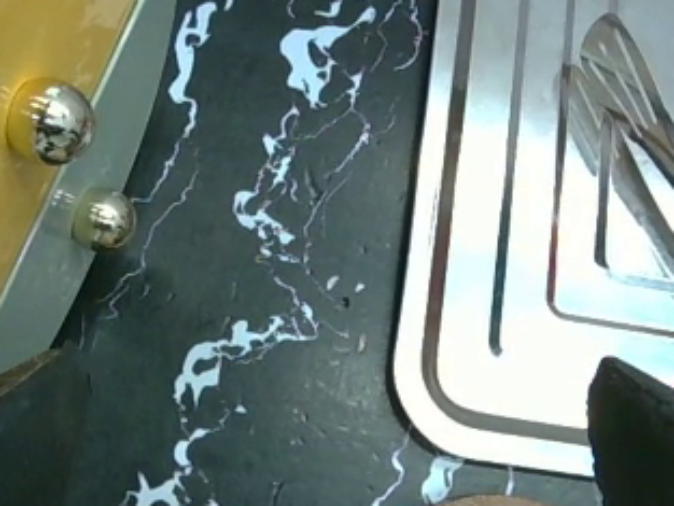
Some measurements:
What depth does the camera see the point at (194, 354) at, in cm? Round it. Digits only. 34
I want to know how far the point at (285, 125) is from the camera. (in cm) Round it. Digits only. 38
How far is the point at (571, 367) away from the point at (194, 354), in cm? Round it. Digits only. 16
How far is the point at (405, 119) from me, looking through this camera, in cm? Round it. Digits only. 38
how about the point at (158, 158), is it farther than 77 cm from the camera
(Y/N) N.
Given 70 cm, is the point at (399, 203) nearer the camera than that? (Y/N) Y.
